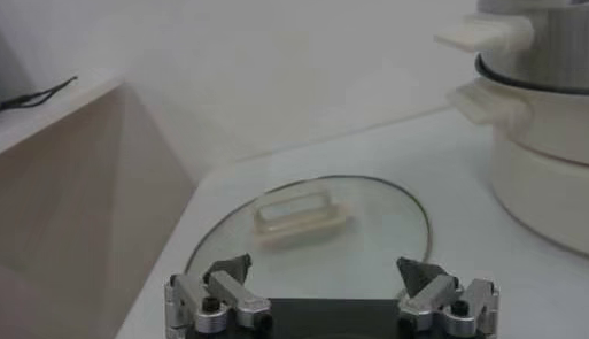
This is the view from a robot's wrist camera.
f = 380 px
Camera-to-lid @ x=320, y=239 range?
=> Approximately 41.9 cm
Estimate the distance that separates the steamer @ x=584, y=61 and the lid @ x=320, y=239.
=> Approximately 28.5 cm
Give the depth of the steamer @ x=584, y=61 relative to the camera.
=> Approximately 22.8 cm
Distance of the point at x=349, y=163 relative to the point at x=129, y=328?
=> Approximately 34.9 cm
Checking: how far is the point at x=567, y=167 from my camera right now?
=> Approximately 27.3 cm
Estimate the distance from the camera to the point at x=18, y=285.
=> Approximately 85.9 cm
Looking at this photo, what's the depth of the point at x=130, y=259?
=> Approximately 81.9 cm
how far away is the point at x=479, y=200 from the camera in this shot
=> Approximately 40.4 cm
